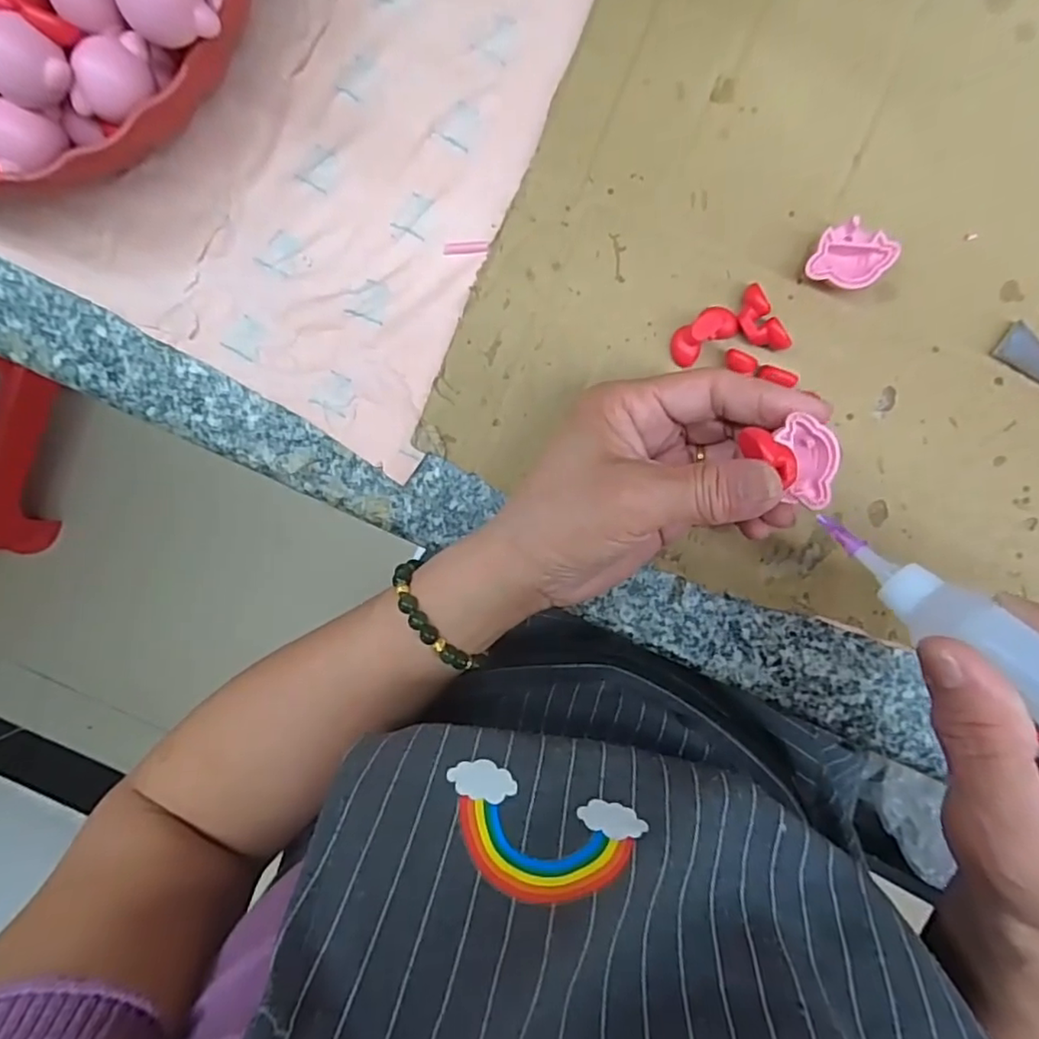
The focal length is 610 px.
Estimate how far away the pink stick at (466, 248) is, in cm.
28.2
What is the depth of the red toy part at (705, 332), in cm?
27.0
